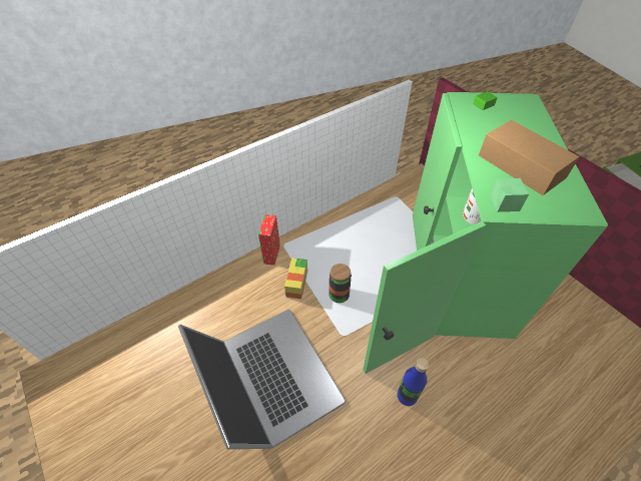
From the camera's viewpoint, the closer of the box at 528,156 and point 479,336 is the box at 528,156.
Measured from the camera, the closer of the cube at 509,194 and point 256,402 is the cube at 509,194.
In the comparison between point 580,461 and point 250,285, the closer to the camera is point 580,461.
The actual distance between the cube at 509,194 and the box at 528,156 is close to 13 centimeters.
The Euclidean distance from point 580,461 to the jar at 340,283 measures 80 centimeters.
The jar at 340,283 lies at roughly 128 centimeters from the camera.
